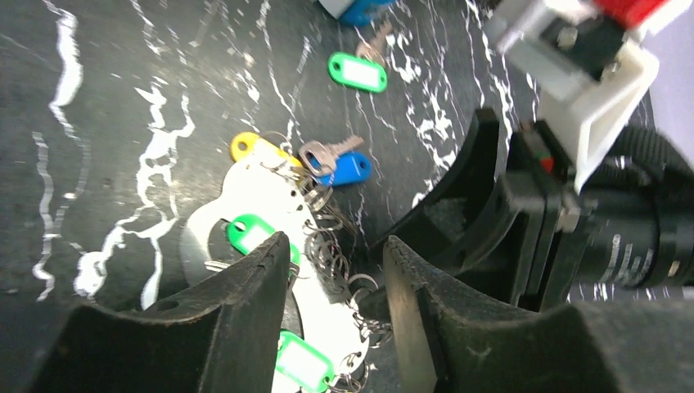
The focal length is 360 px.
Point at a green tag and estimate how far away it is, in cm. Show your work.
Location: (360, 74)
Edges: (328, 63), (387, 82)
Apparent span = sqrt((387 - 328)^2 + (82 - 63)^2) = 62 px
True span ≈ 4.8 cm
Distance = focal length * true span / apparent span = 360 * 4.8 / 62 = 27.9 cm
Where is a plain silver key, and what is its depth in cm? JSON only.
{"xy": [369, 49], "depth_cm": 27.1}
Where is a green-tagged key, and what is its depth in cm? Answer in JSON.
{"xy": [249, 231], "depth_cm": 20.4}
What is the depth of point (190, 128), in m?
0.198
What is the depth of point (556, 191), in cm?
12.5
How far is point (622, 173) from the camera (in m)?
0.159
